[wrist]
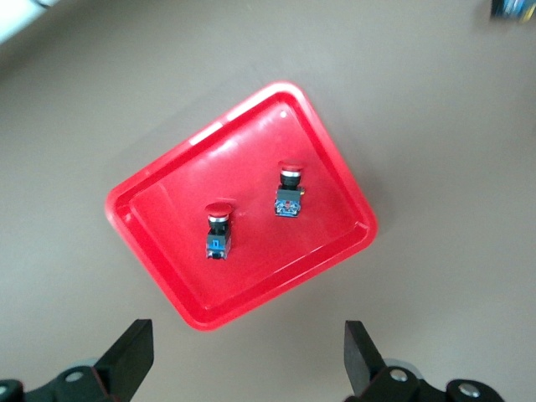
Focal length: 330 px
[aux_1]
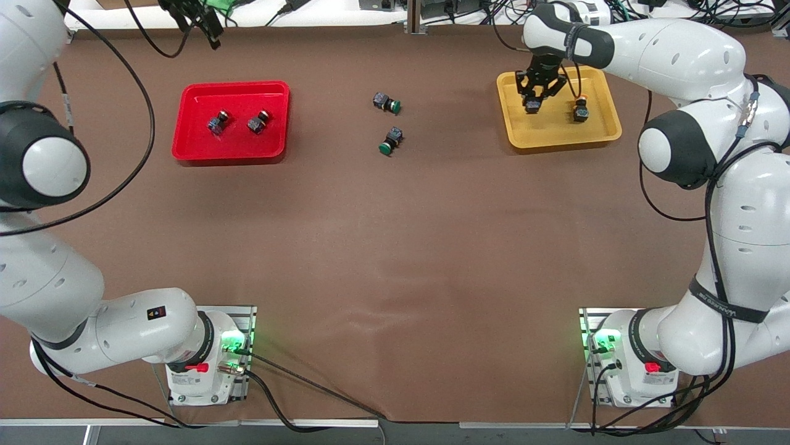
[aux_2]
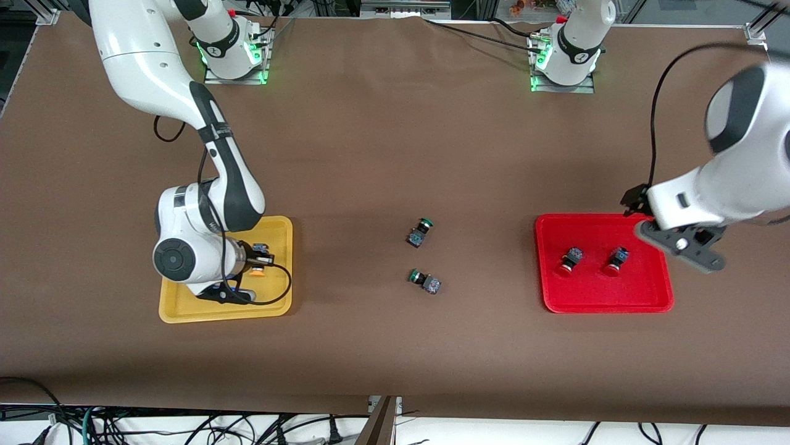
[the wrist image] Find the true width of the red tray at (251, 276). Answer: 13.0 inches.
